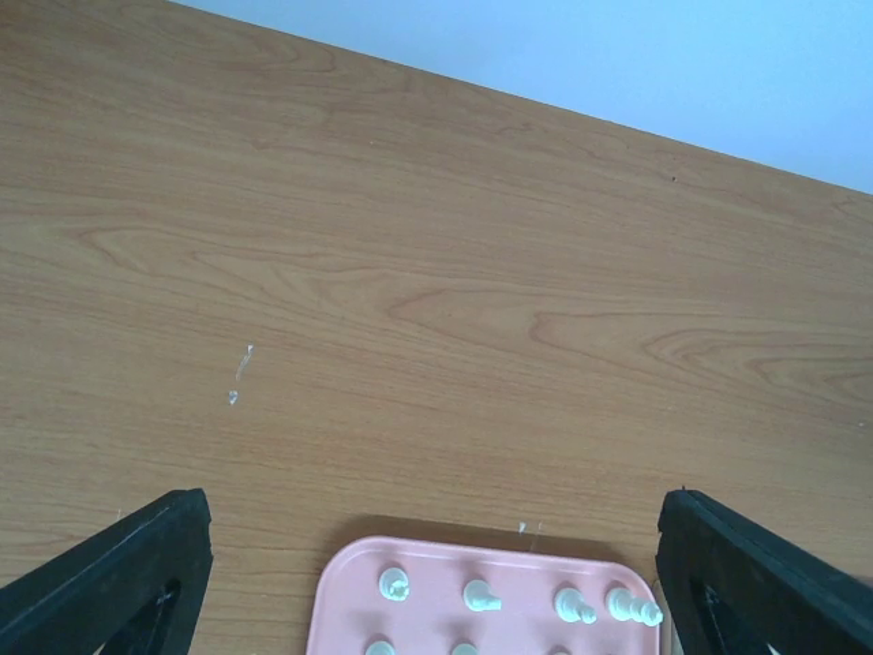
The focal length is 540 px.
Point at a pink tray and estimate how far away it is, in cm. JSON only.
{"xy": [352, 617], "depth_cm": 31.6}
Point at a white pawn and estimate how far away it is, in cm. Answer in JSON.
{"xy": [570, 606], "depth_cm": 33.5}
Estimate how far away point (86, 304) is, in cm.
33.4
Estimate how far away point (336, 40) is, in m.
0.423
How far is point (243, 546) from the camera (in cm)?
31.7
